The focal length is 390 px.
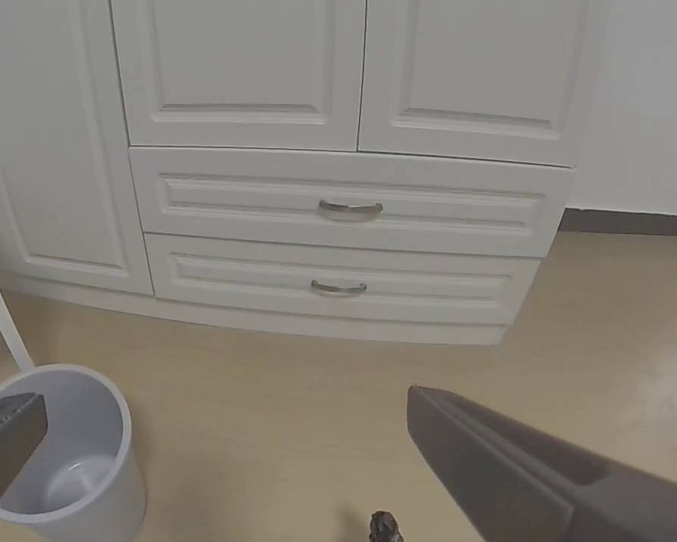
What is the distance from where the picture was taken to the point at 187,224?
0.702 metres

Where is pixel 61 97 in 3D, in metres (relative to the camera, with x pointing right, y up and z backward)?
(-0.477, 0.302, -0.526)

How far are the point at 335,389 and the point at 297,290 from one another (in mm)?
215

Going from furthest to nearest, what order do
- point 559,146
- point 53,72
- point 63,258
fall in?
1. point 63,258
2. point 559,146
3. point 53,72

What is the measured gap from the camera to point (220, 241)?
73.0cm

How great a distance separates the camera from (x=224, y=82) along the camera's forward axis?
0.547 m

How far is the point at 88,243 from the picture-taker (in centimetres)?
72.7

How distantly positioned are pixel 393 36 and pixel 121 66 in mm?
437

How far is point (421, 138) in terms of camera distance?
24.58 inches

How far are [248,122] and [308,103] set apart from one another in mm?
102

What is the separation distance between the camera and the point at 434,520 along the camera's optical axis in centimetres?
61.9

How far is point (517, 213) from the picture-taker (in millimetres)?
712

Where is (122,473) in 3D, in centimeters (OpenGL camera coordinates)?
(-22.9, -24.3, -38.4)

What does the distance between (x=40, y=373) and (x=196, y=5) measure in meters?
0.591

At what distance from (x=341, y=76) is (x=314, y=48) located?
0.060m

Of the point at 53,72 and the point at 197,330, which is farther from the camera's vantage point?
the point at 197,330

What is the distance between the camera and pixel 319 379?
823 millimetres

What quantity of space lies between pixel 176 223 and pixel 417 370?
59.1 centimetres

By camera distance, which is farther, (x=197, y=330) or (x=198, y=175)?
(x=197, y=330)

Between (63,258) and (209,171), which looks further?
(63,258)

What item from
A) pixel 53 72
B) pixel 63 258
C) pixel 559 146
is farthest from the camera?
pixel 63 258

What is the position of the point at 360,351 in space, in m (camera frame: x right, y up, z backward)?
(0.051, -0.177, -0.899)

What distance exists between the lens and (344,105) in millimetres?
585
